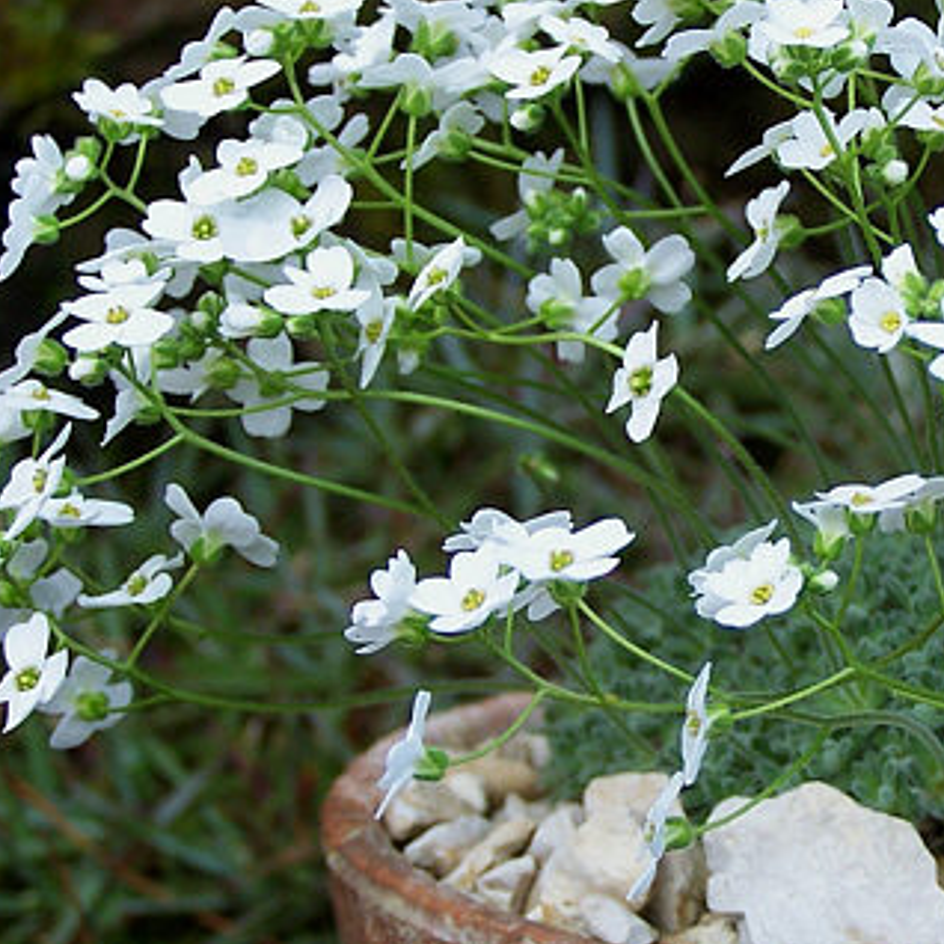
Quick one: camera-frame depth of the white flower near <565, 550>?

Approximately 14.9 inches.

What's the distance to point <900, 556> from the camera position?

About 18.8 inches from the camera.

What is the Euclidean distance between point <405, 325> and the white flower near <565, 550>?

1.9 inches or so.

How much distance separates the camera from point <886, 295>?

It's about 14.9 inches away.

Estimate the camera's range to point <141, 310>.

I'd estimate 15.7 inches.

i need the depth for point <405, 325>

Its depth is about 16.2 inches.

